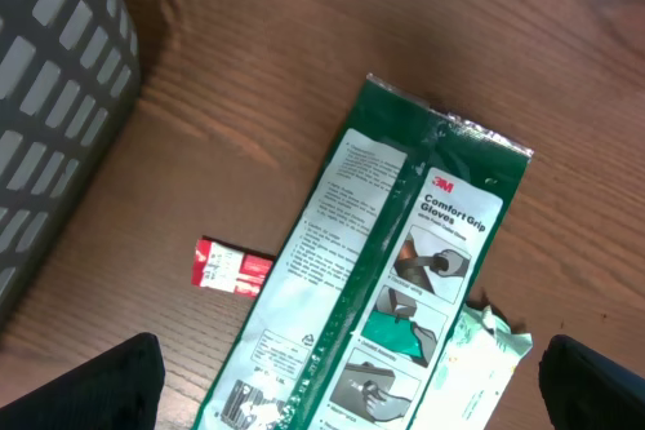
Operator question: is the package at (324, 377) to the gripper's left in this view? Yes
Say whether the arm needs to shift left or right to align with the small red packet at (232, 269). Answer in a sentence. For alignment with the small red packet at (232, 269), the direction of travel is left.
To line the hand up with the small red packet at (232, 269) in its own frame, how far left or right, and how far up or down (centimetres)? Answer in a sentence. Aligning the claw with the small red packet at (232, 269) in gripper coordinates takes 8.6 cm to the left and 10.3 cm down.
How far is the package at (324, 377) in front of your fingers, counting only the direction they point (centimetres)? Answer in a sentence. Counting only the direction the gripper points, the package at (324, 377) is ahead of the jaw tips by 13.3 cm.
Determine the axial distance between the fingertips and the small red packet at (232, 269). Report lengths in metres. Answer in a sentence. Only counting the approach direction, the small red packet at (232, 269) is forward of the fingertip plane by 0.188 m.
